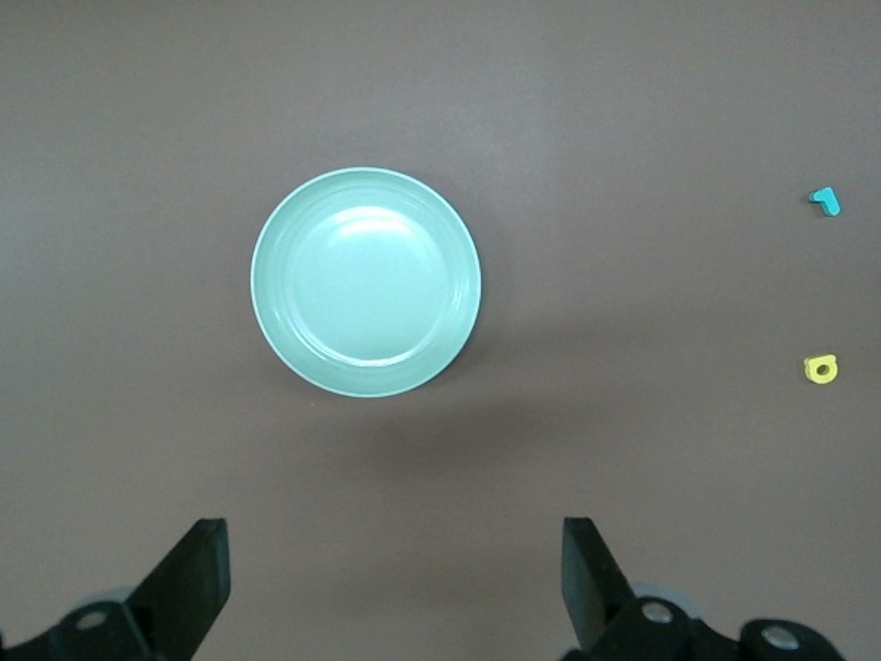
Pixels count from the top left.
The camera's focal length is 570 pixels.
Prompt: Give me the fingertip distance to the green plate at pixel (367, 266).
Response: I'd put it at 35.7 cm.

